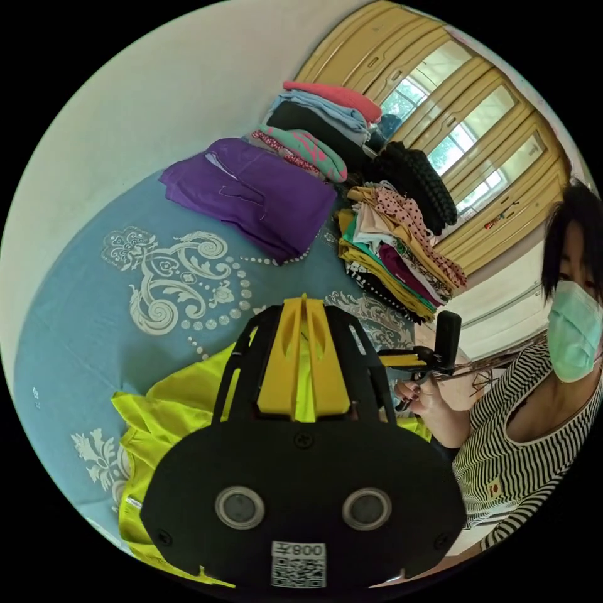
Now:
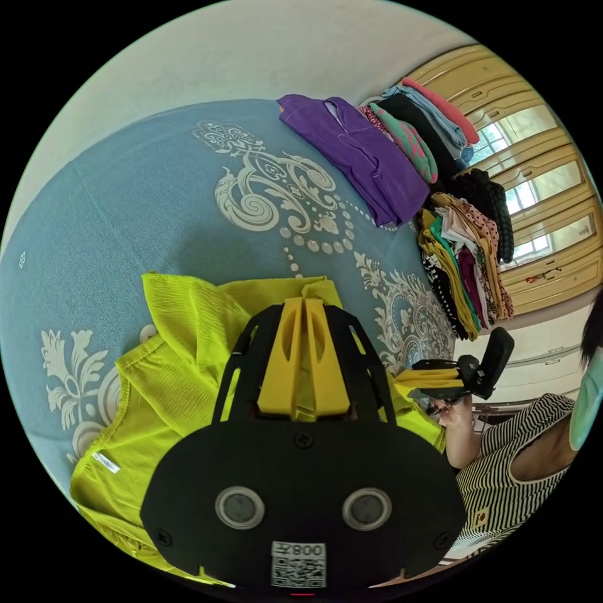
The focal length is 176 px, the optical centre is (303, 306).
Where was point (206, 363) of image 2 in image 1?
[158, 435]
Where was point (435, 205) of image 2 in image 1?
[352, 202]
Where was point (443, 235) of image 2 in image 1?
[355, 239]
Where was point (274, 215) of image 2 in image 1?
[174, 312]
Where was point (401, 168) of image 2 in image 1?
[296, 188]
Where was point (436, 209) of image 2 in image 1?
[353, 207]
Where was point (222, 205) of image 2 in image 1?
[137, 322]
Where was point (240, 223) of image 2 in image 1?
[153, 331]
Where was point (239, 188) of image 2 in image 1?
[144, 300]
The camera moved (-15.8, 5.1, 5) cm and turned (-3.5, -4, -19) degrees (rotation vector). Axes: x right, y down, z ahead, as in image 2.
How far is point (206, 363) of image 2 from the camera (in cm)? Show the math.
Same point in image 1: (158, 435)
Lens distortion: too large to triangulate
Estimated depth: about 12.5 cm
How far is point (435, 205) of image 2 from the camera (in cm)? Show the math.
Same point in image 1: (352, 202)
Lens distortion: too large to triangulate
Estimated depth: about 49.3 cm
